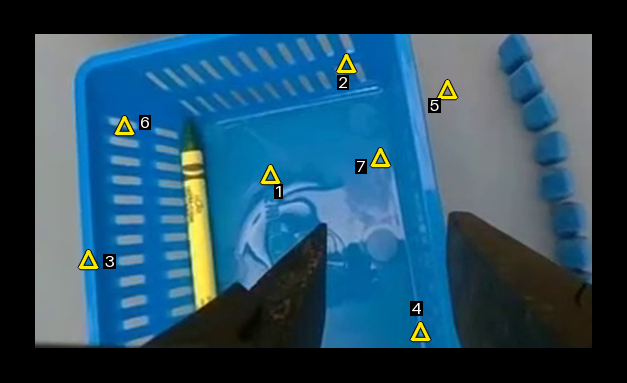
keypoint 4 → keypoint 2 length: 0.102 metres.
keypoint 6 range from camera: 0.198 metres.
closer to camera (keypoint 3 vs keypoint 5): Keypoint 3.
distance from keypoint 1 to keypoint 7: 0.045 metres.
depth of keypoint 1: 0.223 metres.
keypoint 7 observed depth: 0.213 metres.
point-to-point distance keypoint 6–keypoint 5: 0.122 metres.
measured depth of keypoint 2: 0.194 metres.
